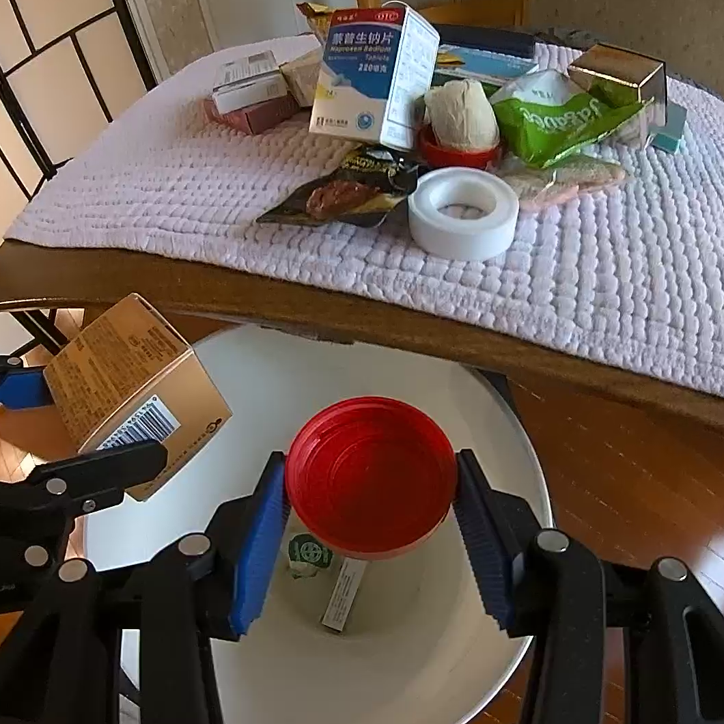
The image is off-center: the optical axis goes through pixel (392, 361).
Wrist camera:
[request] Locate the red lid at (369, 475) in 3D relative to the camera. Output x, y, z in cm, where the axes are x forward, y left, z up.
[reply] (11.5, 0.1, -3.1)
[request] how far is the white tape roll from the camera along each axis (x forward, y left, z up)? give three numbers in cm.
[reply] (16.4, -2.8, 5.3)
